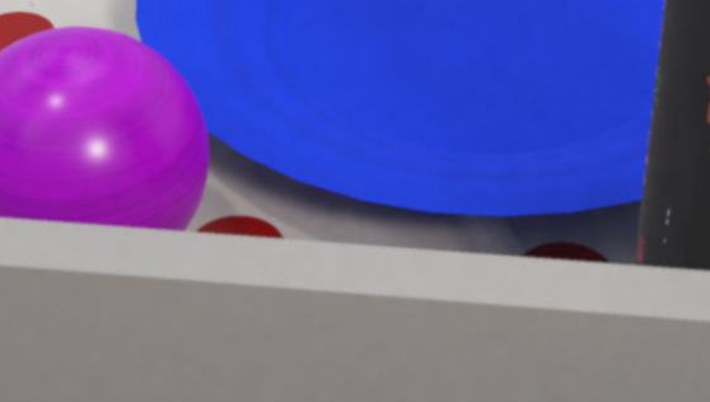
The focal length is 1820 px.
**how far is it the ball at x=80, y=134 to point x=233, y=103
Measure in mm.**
70 mm.

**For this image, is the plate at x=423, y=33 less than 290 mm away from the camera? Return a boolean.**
False

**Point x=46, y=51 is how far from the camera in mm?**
380 mm.

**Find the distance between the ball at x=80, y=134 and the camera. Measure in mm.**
370 mm.

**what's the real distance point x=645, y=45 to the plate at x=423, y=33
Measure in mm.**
57 mm.

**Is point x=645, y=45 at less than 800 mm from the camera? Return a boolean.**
True

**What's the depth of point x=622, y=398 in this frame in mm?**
238 mm.

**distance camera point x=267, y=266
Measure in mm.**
236 mm.

